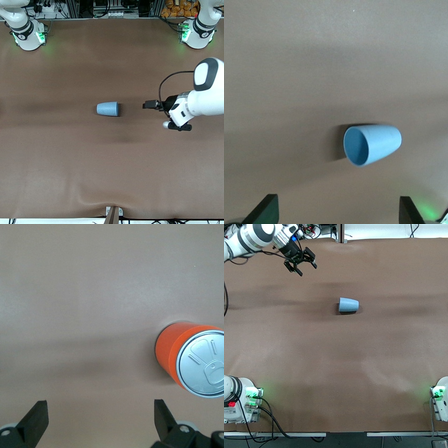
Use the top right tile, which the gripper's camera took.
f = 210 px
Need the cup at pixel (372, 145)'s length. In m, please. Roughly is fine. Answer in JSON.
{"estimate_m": 0.12}
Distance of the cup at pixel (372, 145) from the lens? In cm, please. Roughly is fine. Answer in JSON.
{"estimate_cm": 37}
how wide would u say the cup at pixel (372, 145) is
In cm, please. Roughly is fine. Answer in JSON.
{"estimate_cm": 7}
